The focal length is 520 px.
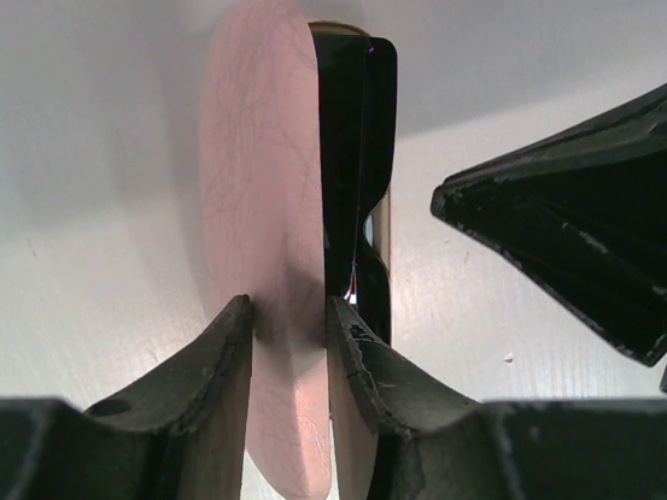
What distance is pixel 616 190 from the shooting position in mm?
133

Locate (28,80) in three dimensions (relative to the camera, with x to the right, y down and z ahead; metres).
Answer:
(-0.108, -0.060, 0.176)

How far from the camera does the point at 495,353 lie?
0.874 ft

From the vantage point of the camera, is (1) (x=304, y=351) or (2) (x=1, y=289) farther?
(2) (x=1, y=289)

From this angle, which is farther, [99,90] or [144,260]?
[144,260]

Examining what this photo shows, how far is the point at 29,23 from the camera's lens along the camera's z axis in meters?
0.172

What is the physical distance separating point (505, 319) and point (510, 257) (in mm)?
106

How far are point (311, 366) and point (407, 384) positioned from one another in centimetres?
6.4

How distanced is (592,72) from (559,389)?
0.160 metres

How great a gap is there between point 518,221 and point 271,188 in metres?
0.075

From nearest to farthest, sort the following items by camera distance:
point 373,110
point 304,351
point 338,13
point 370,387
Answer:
point 370,387
point 304,351
point 373,110
point 338,13

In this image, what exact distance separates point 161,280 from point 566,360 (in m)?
0.210

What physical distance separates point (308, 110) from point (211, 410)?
0.081 meters

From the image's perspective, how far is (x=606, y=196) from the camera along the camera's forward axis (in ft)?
0.446

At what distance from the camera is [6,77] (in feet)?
0.569

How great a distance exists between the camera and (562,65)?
0.236 m

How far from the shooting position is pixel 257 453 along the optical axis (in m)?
0.165

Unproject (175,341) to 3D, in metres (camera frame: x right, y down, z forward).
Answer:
(-0.067, 0.039, 0.216)

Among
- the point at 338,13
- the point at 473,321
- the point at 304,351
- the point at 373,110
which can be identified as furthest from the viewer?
the point at 473,321

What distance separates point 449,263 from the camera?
245 millimetres

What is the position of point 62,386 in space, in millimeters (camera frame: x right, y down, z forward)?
(-112, 56, 206)

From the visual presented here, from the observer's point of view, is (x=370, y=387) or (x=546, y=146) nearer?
(x=370, y=387)

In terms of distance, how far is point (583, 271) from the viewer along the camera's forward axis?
0.491ft
